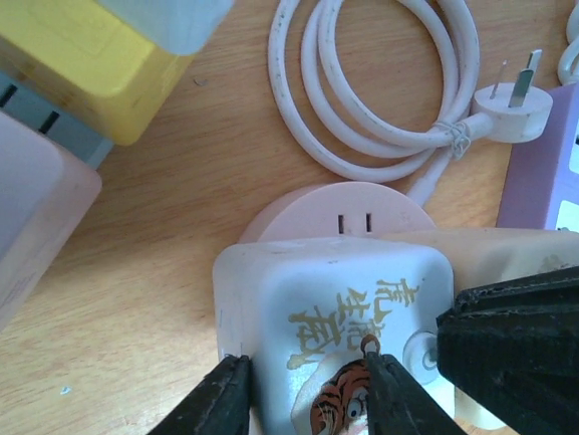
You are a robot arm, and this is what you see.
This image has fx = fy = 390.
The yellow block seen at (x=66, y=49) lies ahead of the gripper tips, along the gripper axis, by 0.7 centimeters.
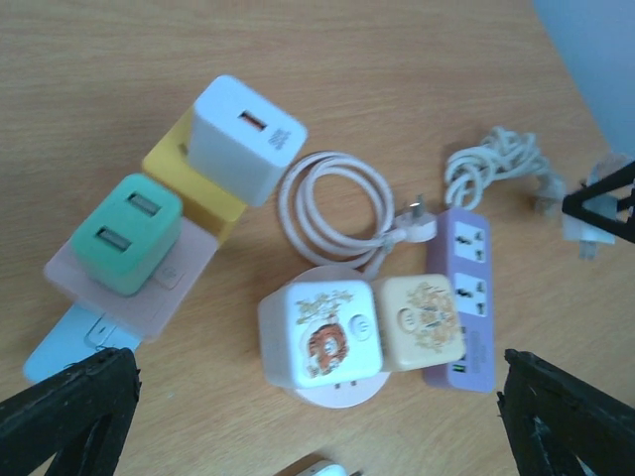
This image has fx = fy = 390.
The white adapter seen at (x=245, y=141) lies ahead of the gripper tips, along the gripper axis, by 10.4 centimeters.
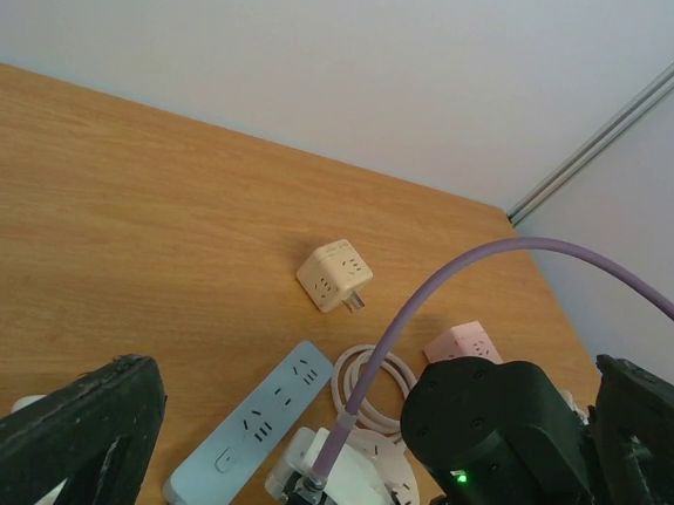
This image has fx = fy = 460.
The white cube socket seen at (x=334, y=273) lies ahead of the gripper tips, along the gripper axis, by 34.8 centimeters.
